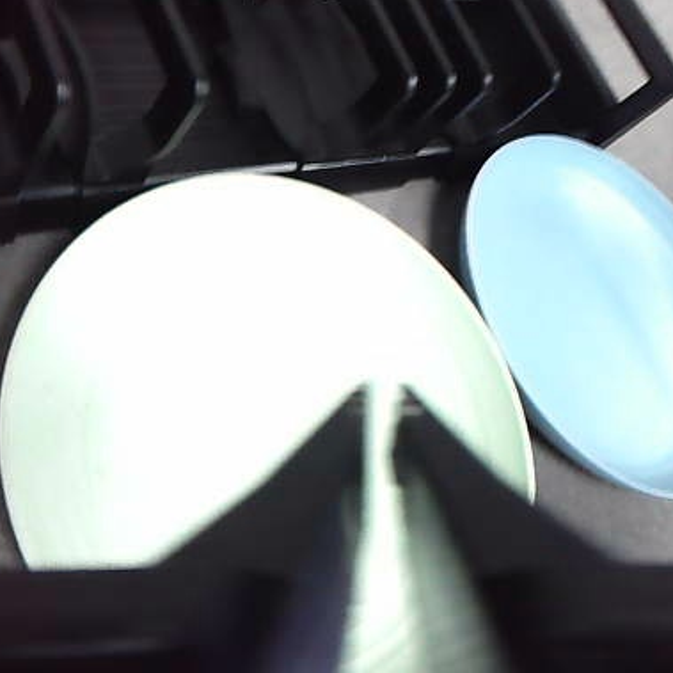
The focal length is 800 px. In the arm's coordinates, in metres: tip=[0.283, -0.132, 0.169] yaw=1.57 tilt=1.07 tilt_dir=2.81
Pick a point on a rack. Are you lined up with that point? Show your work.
Rack: at (4, 91)
Where the gripper would land, going straight down: (117, 609)
Offset right in the picture: about -0.077 m
Offset up in the picture: about 0.163 m
Picture right, in the arm's axes = (cos(yaw), sin(yaw)) = (cos(1.57), sin(1.57)) = (0.001, 1.000)
Picture up, in the arm's axes = (-sin(yaw), cos(yaw)) = (-1.000, 0.001)
Move = offset right * picture right + offset up * picture up = -0.077 * (0.001, 1.000) + 0.163 * (-1.000, 0.001) = (-0.163, -0.077) m
Goal = tip + move = (0.283, -0.132) + (-0.163, -0.077) = (0.120, -0.209) m
Distance to move = sqrt((-0.163)^2 + (-0.077)^2) = 0.180 m
Lined up (within 0.02 m)? 0.180 >= 0.02, so no
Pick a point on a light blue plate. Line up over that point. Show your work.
Light blue plate: at (608, 304)
Where the gripper would land, going straight down: (117, 609)
Offset right in the picture: about 0.236 m
Offset up in the picture: about 0.178 m
Picture right, in the arm's axes = (cos(yaw), sin(yaw)) = (cos(1.57), sin(1.57)) = (0.001, 1.000)
Picture up, in the arm's axes = (-sin(yaw), cos(yaw)) = (-1.000, 0.001)
Move = offset right * picture right + offset up * picture up = 0.236 * (0.001, 1.000) + 0.178 * (-1.000, 0.001) = (-0.178, 0.236) m
Goal = tip + move = (0.283, -0.132) + (-0.178, 0.236) = (0.105, 0.104) m
Distance to move = sqrt((-0.178)^2 + 0.236^2) = 0.296 m
Already lined up (within 0.02 m)? 0.296 >= 0.02, so no
